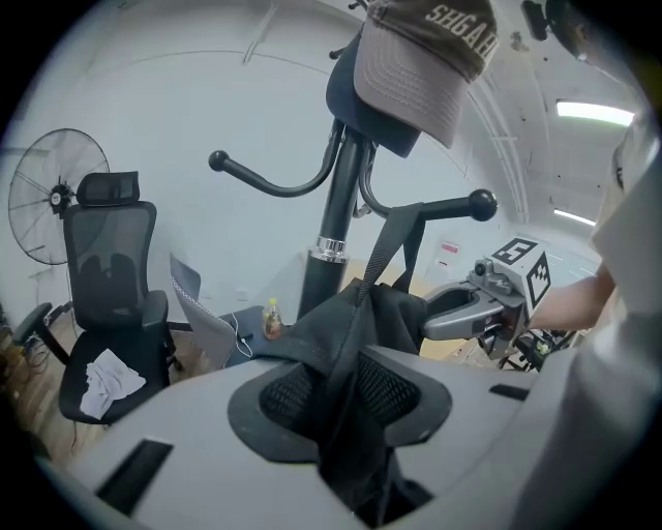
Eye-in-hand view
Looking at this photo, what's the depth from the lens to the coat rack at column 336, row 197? Approximately 6.1 inches
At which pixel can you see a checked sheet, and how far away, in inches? Not in this picture
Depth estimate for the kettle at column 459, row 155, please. Not in frame
